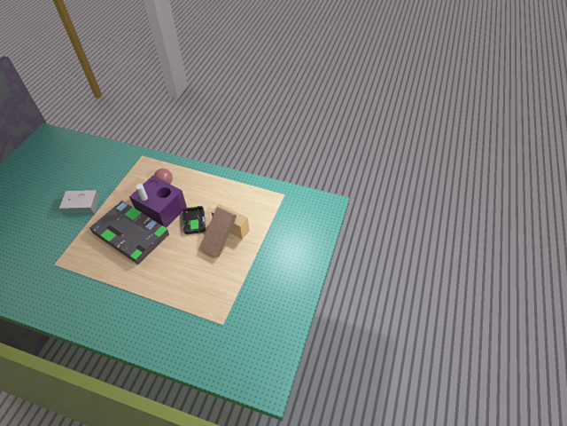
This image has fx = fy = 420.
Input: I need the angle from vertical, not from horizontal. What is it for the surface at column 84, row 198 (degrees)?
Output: 87°
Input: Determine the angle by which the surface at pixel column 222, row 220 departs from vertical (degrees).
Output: 52°
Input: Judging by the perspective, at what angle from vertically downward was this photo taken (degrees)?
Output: 38°
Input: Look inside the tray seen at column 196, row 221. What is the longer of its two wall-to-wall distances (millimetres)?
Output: 77 mm
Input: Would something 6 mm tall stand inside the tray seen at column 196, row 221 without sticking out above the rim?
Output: Yes
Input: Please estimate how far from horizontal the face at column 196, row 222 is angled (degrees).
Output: 0°
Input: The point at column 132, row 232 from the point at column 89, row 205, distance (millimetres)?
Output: 176 mm
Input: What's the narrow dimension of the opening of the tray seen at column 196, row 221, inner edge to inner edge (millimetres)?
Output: 52 mm
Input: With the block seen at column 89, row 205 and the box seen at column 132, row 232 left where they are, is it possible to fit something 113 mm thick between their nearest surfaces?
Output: No
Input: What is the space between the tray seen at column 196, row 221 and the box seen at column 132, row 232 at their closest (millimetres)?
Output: 41 mm
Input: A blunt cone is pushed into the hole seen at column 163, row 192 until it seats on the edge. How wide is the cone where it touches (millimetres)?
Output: 40 mm
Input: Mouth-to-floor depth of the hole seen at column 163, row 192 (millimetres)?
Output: 30 mm
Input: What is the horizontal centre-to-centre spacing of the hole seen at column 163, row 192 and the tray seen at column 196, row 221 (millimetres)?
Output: 91 mm
